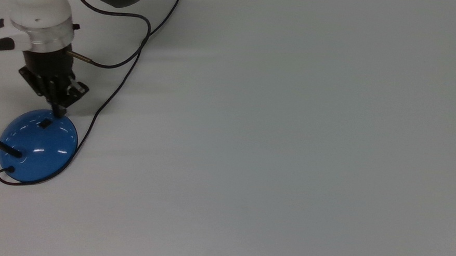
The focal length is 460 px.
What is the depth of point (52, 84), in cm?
77.9
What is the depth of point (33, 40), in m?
0.69
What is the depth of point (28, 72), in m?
0.81
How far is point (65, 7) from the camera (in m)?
0.69
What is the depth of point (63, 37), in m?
0.71
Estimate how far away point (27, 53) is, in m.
0.72
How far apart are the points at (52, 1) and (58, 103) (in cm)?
23.0
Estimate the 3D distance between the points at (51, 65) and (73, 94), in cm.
7.5
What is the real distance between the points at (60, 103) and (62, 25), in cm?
18.8
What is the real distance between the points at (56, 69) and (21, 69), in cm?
10.2
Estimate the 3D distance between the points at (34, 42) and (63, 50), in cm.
6.2
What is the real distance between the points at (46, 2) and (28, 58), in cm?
12.5
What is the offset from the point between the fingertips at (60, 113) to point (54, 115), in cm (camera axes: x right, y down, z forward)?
-0.5, 0.2, -1.1
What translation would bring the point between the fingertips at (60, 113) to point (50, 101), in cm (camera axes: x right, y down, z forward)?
0.0, -2.4, -3.8
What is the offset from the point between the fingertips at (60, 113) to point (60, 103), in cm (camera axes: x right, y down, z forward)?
1.7, -2.0, -3.8
